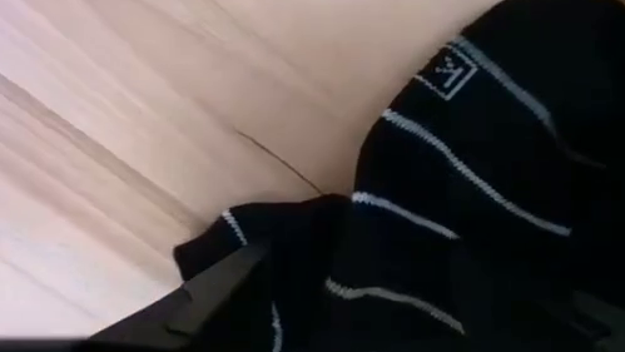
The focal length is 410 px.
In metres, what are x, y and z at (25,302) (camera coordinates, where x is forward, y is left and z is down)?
(0.127, 0.089, 0.039)

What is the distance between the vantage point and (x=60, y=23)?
4.09 inches

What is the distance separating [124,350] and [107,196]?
8.8cm

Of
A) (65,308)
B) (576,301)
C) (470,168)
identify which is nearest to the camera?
(576,301)

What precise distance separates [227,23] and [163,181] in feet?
0.15

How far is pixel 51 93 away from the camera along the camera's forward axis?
0.358ft

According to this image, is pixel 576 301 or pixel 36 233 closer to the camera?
pixel 576 301

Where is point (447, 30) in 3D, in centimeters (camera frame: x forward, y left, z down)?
(9.7, -3.3, -3.5)

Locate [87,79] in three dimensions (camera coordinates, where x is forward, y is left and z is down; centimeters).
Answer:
(10.7, 5.8, -2.5)

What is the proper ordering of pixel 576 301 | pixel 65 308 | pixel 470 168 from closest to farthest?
pixel 576 301
pixel 470 168
pixel 65 308

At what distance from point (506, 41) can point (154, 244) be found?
0.11 metres

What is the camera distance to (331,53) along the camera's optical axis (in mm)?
100

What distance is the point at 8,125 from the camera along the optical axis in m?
0.11

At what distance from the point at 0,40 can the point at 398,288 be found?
120 millimetres

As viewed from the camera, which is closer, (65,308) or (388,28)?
(388,28)

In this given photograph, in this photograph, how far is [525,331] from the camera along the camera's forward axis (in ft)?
0.23

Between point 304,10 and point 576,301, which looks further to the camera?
point 304,10

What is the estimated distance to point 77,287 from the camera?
12.5 centimetres

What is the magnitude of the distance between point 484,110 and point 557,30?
0.02m

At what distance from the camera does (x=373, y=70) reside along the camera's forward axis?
10.0 cm

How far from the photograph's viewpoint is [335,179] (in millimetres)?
109

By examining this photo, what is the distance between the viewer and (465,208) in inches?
3.82

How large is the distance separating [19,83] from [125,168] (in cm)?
3.4
